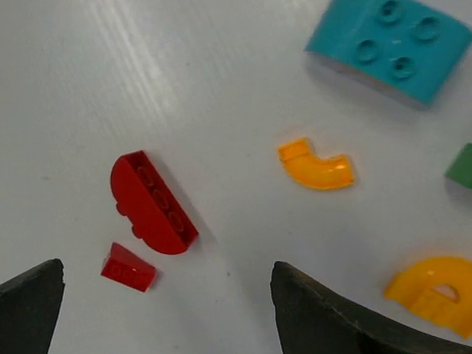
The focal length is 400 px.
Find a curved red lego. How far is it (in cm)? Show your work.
Position in the image: (145, 200)
Edges: (116, 160), (179, 252)
Span in pixels = sqrt((179 - 116)^2 + (252 - 160)^2) = 112 px
Actual span: about 6.1 cm
Depth = focal length * actual span / span in pixels = 400 * 6.1 / 112 = 21.8 cm
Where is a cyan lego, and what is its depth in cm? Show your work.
Position in the image: (374, 30)
Edges: (327, 9), (454, 68)
Span in pixels = sqrt((454 - 327)^2 + (68 - 9)^2) = 140 px
Actual span: about 5.9 cm
Depth = focal length * actual span / span in pixels = 400 * 5.9 / 140 = 16.9 cm
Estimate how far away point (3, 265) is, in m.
0.30
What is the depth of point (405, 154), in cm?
20.5
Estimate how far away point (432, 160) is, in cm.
20.2
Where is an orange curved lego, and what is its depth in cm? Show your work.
Position in the image: (415, 285)
Edges: (427, 320), (459, 257)
Span in pixels = sqrt((459 - 427)^2 + (320 - 257)^2) = 71 px
Actual span: about 3.8 cm
Depth = focal length * actual span / span in pixels = 400 * 3.8 / 71 = 21.4 cm
